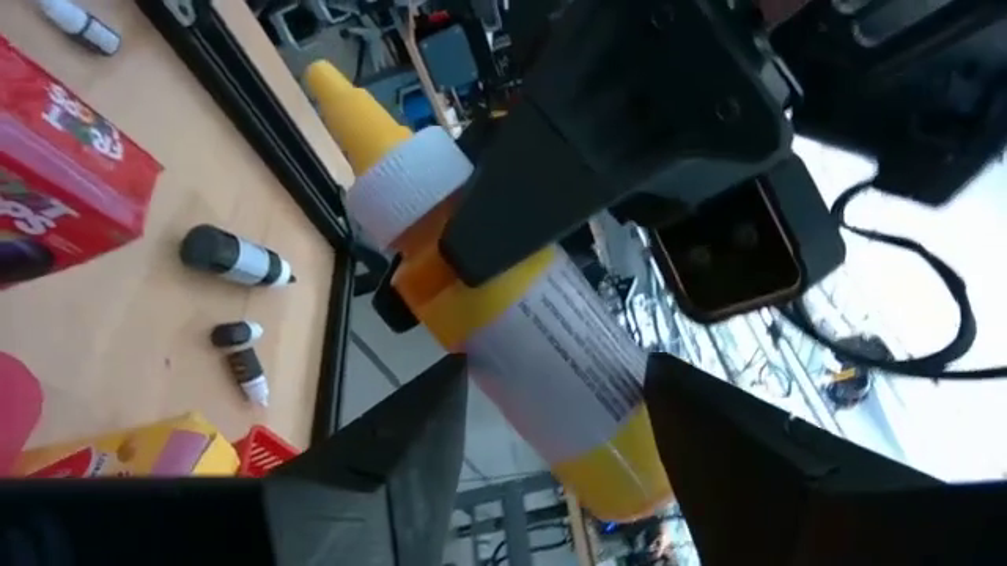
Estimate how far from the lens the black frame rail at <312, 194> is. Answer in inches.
I'd say 22.7 inches.
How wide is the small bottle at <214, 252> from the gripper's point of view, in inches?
I'd say 1.3 inches.
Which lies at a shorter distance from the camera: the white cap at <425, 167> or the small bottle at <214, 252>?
The white cap, I think.
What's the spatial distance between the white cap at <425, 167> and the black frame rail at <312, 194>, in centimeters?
That's roughly 51.2 centimeters.
